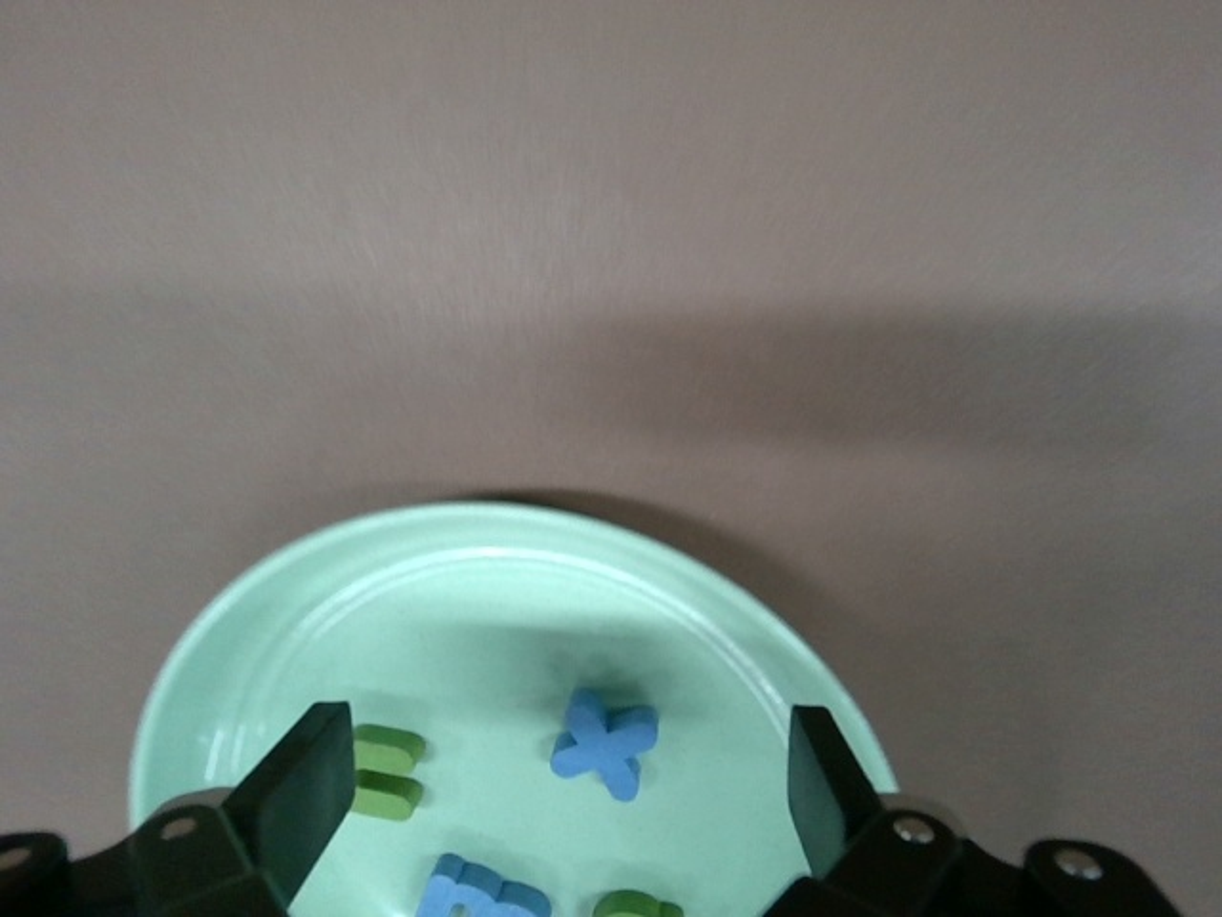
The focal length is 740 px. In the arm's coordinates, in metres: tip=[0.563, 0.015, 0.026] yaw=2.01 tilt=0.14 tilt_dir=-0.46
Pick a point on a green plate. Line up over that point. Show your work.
Green plate: at (476, 595)
Spot straight below the gripper: (589, 686)
Offset right in the image ≈ -0.030 m
Offset up in the image ≈ 0.024 m
Image right, in the arm's axes = (cos(yaw), sin(yaw)) = (cos(2.01), sin(2.01)) = (-0.425, 0.905)
Image up, in the arm's axes = (-sin(yaw), cos(yaw)) = (-0.905, -0.425)
Move = offset right × image right + offset up × image up = -0.030 × (-0.425, 0.905) + 0.024 × (-0.905, -0.425) = (-0.009, -0.037) m
New position = tip + move = (0.563, 0.015) + (-0.009, -0.037) = (0.554, -0.022) m
Length of the move = √((-0.009)² + (-0.037)²) = 0.038 m
Already lined up (within 0.02 m)? 0.038 ≥ 0.02, so no
